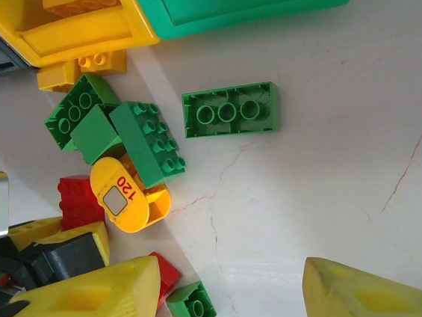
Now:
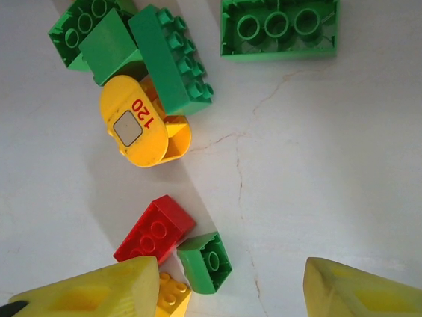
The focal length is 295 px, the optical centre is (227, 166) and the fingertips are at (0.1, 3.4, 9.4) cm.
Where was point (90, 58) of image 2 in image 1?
[80, 143]
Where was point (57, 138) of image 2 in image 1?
[56, 207]
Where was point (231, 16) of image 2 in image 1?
[192, 105]
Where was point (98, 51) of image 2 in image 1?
[86, 138]
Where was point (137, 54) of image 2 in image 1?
[118, 139]
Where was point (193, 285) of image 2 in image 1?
out of view
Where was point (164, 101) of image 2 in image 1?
[143, 176]
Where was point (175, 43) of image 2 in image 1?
[148, 129]
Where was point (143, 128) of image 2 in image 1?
[128, 200]
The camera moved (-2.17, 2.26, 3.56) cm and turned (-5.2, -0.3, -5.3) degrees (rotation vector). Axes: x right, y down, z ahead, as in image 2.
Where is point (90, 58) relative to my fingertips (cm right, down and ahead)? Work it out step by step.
Match in image 1: (80, 143)
Lens distortion: small
Without the rotation = (80, 143) rotated by (5.2, 0.3, 5.3) degrees = (84, 102)
Disparity in y = 102 - 58 = 44 px
Pixels from centre = 102 - 166 = -64 px
Depth = (focal length × move down - pixels from centre × move ahead) / disparity = (295 × 2.26 - (-64) × 3.56) / 44 = (666.7 - (-227.84)) / 44 = 894.54 / 44 = 20.3 cm
Right of the camera ≈ -9.6 cm
Down from the camera ≈ -7.5 cm
Offset = (right, down, depth) - fingertips = (-9.6, -7.5, 20.3) - (0.1, 3.4, 9.4) = (-9.7, -10.9, 10.9) cm
Between the fingers? no
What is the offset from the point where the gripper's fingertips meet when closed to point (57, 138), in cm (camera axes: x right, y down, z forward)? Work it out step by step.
Match in image 1: (56, 207)
Lens distortion: small
Without the rotation = (56, 207) rotated by (5.2, 0.3, 5.3) degrees = (57, 164)
Disparity in y = 164 - 138 = 26 px
Pixels from centre = 164 - 166 = -2 px
Depth = (focal length × move down - pixels from centre × move ahead) / disparity = (295 × 2.26 - (-2) × 3.56) / 26 = (666.7 - (-7.12)) / 26 = 673.82 / 26 = 25.9 cm
Right of the camera ≈ -15.1 cm
Down from the camera ≈ -2.4 cm
Offset = (right, down, depth) - fingertips = (-15.1, -2.4, 25.9) - (0.1, 3.4, 9.4) = (-15.2, -5.8, 16.5) cm
Between the fingers? no
